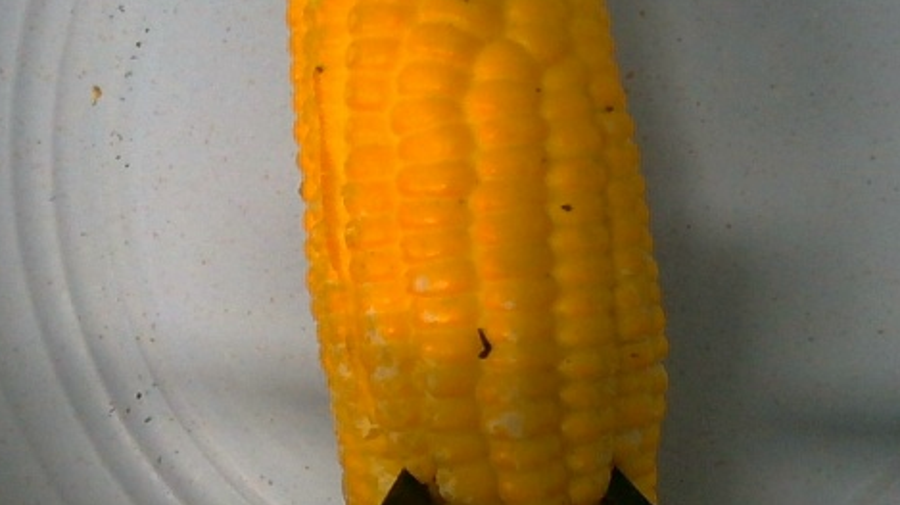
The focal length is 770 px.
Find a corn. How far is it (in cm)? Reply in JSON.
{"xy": [486, 279], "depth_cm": 8.2}
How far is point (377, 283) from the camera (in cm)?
8.7
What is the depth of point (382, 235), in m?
0.09
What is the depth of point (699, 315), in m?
0.13
